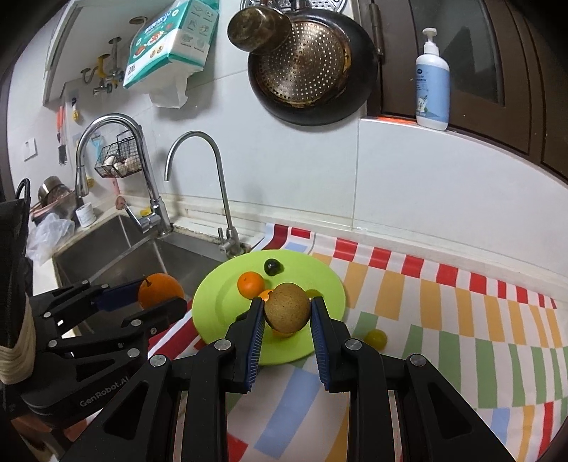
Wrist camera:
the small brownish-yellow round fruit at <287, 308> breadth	1.0 inches
